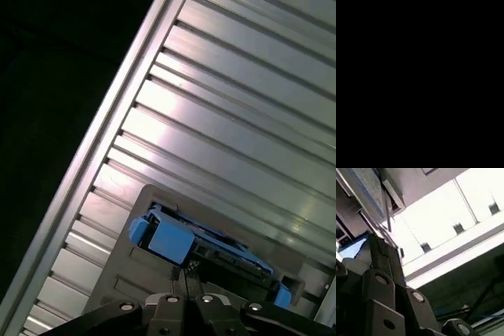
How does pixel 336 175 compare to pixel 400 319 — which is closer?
pixel 400 319

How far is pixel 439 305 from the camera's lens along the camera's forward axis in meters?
1.41

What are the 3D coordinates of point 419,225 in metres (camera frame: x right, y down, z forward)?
(-0.002, -0.028, 0.357)

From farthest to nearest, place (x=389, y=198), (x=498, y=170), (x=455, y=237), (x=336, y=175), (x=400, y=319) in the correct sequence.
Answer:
1. (x=455, y=237)
2. (x=498, y=170)
3. (x=389, y=198)
4. (x=336, y=175)
5. (x=400, y=319)

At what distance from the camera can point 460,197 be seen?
351 mm

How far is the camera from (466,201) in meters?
0.35

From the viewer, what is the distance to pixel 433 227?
0.36 m

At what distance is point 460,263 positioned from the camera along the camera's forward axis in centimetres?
38.6

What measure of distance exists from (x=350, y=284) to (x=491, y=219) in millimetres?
273

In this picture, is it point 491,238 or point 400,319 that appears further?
point 491,238

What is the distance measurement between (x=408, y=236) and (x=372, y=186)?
133 millimetres

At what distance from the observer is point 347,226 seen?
0.18m

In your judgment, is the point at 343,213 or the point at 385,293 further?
the point at 343,213

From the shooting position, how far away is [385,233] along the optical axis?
0.20m

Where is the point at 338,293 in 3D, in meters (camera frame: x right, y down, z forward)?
(-0.028, 0.014, 0.109)

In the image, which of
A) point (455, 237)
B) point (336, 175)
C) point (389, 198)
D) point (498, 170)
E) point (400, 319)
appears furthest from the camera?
point (455, 237)

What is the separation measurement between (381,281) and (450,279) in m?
1.25

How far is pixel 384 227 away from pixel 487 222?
0.19 meters

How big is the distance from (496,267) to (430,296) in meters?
0.28

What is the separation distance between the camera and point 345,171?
0.18 m

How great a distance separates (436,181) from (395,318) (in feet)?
0.81

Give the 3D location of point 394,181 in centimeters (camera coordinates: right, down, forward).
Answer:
(-2.5, -6.6, 31.9)

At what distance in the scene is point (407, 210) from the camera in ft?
1.14
